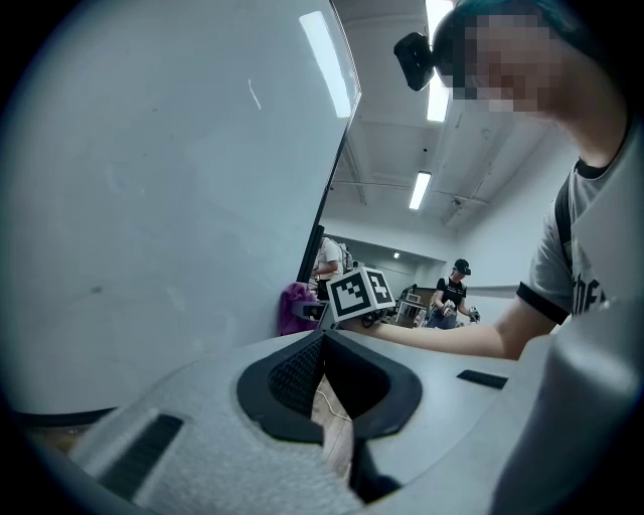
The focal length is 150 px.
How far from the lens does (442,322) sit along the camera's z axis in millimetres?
1350

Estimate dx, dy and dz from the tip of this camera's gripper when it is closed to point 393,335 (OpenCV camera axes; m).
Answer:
(0.107, 0.074, 0.102)

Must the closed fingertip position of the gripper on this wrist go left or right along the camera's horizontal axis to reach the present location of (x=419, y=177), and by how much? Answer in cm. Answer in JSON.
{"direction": "right", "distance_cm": 153.6}

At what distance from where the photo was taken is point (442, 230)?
3.584 m

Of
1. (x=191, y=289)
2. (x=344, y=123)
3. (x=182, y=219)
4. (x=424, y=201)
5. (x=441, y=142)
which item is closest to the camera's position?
(x=182, y=219)

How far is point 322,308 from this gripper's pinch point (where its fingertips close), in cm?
14.5

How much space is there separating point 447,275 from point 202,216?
16.029ft

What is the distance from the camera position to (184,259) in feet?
0.435

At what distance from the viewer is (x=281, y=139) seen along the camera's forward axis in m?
0.201

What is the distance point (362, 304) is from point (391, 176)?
3654 mm

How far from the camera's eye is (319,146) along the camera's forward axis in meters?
0.295

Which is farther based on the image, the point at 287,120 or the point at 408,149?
the point at 408,149

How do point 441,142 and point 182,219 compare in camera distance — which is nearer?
point 182,219

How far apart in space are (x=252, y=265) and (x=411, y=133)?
2914mm

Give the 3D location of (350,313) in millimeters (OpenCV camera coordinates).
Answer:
(41, 81, 203)

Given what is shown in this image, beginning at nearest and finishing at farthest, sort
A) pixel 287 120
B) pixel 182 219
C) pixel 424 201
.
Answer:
pixel 182 219 < pixel 287 120 < pixel 424 201

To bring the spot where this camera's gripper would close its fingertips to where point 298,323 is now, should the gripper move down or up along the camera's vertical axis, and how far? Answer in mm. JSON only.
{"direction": "down", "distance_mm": 84}

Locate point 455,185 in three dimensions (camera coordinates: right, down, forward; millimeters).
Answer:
(2640, -1380, 2272)

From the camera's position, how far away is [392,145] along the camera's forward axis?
7.168 feet

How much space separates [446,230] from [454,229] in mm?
247

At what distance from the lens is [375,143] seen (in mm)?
2286

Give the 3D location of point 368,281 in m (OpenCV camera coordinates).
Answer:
(0.068, 0.037, 0.212)

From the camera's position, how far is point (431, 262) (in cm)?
413.6

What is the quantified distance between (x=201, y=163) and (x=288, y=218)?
171mm

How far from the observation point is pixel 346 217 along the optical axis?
15.134 ft

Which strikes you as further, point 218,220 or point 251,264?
point 251,264

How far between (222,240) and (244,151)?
116 millimetres
